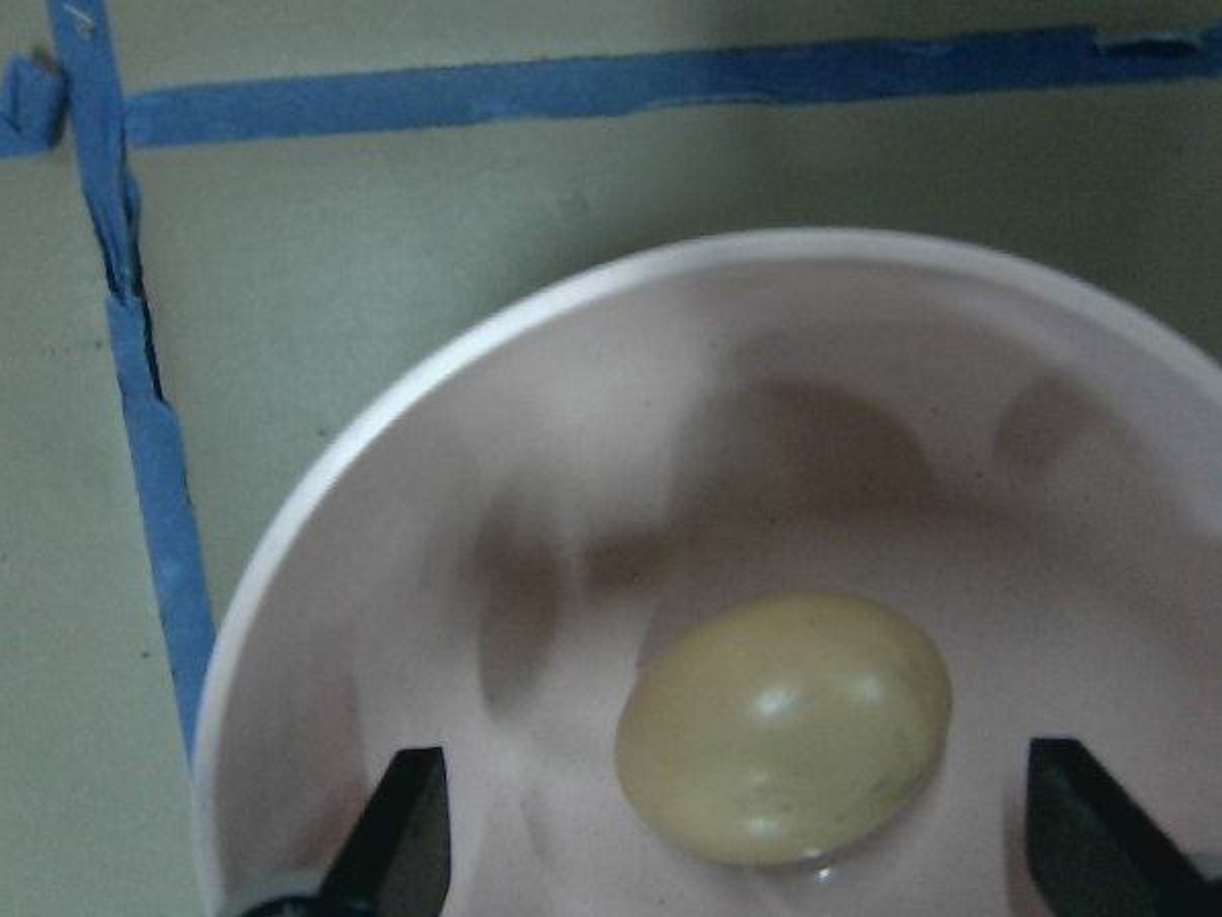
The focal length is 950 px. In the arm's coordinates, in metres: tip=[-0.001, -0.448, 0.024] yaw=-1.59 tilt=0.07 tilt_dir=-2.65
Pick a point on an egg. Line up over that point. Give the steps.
Egg: at (784, 731)
Where the gripper would land: (730, 769)
Offset right in the picture ≈ 0.008 m
Offset up in the picture ≈ 0.011 m
Picture right, in the arm's axes = (cos(yaw), sin(yaw)) = (cos(-1.59), sin(-1.59)) = (-0.019, -1.000)
Picture up, in the arm's axes = (-sin(yaw), cos(yaw)) = (1.000, -0.019)
Move = offset right * picture right + offset up * picture up = 0.008 * (-0.019, -1.000) + 0.011 * (1.000, -0.019) = (0.011, -0.008) m
Goal = tip + move = (-0.001, -0.448) + (0.011, -0.008) = (0.010, -0.456) m
Distance to move = sqrt(0.011^2 + (-0.008)^2) = 0.014 m
Lined up before moving (within 0.02 m)? 0.014 < 0.02, so yes
